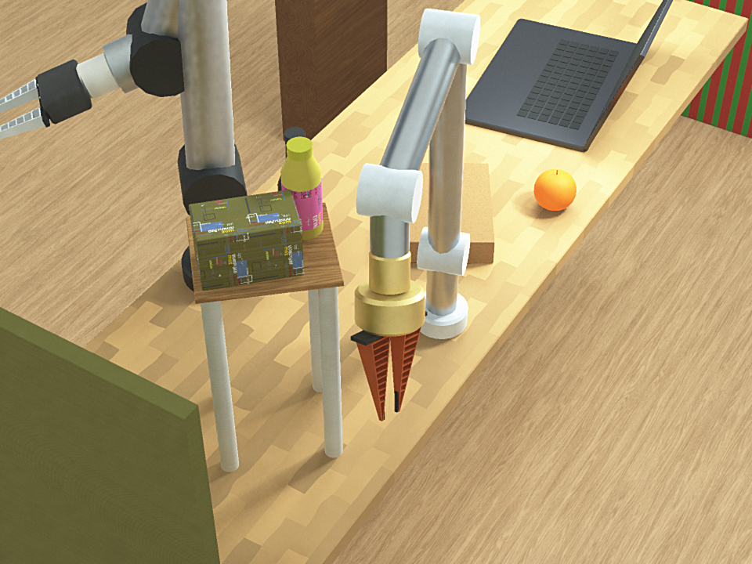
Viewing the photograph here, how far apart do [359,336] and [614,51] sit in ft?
3.760

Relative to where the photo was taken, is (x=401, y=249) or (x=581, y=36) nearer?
(x=401, y=249)

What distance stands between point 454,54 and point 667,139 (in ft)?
7.316

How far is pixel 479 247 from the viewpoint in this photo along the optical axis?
2018 mm

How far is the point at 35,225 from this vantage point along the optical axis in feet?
11.155

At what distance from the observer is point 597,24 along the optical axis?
2545 millimetres

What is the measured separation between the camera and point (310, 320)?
5.761 ft

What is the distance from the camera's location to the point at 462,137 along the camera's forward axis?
5.531 feet

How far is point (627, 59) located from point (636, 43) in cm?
6.0

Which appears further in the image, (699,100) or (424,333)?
(699,100)

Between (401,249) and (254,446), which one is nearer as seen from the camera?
(401,249)

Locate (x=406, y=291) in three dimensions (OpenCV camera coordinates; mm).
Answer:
(36, 11, 1533)

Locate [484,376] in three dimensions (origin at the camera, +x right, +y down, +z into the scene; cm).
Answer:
(24.6, 21.4, 300.6)

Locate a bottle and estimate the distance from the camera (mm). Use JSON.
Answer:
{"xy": [304, 185], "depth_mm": 1540}

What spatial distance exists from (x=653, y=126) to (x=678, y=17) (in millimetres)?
370

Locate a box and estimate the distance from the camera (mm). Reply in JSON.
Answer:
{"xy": [247, 240], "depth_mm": 1494}

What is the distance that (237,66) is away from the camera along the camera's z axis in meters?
3.935

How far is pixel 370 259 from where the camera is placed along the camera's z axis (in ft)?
4.973

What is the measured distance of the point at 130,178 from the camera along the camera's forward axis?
11.621ft
